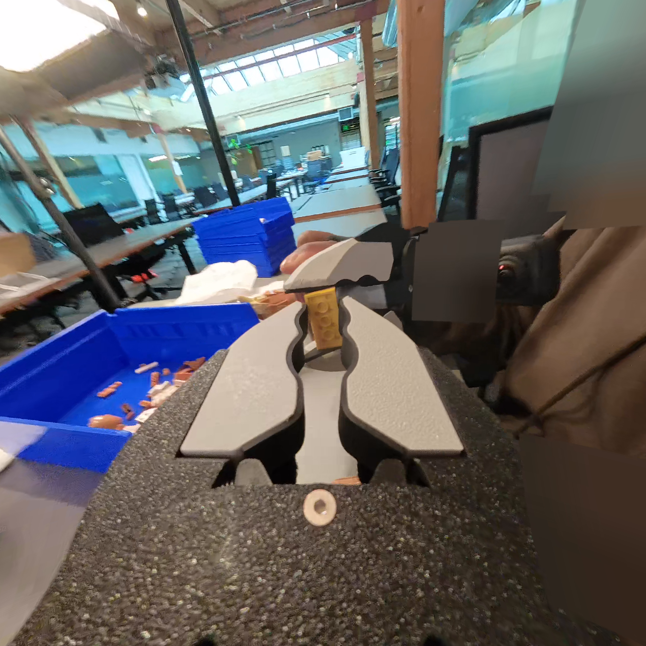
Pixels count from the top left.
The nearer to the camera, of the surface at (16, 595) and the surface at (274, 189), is the surface at (16, 595).
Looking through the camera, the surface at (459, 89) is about 12.8 ft away.
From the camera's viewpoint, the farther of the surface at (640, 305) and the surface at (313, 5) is the surface at (313, 5).
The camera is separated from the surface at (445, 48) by 14.0 ft.
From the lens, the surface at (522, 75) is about 8.7 ft away.
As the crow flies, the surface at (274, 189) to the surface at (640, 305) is 15.1 ft.
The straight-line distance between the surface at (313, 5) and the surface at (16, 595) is 22.2 ft.
